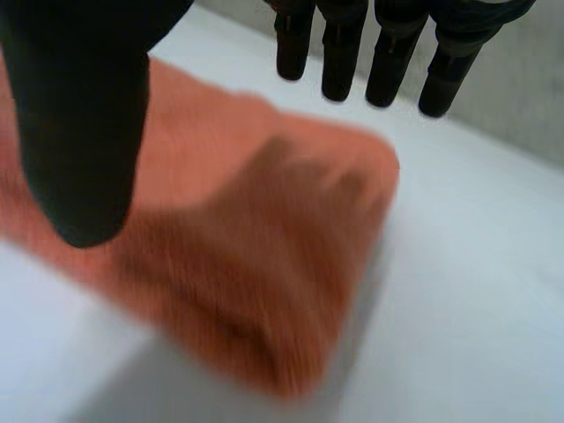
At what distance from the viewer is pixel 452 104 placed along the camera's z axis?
0.57 m

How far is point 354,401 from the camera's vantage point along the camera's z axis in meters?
0.19

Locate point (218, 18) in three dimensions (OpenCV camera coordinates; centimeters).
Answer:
(-11.7, -37.3, 67.5)

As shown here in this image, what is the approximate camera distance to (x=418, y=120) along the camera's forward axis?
51.3cm

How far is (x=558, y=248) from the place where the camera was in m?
0.35

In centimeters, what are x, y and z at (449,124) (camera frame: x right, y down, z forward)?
(25.9, -12.7, 52.4)

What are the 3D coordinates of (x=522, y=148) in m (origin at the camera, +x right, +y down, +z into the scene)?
(0.392, -0.097, 0.555)

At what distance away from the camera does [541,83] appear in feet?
1.67

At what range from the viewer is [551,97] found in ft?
1.68

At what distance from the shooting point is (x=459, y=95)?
0.56 m

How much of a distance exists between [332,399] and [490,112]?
545 millimetres

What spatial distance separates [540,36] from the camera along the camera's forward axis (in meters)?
0.49

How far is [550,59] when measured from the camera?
0.49 m

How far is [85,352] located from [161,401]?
5.2 cm
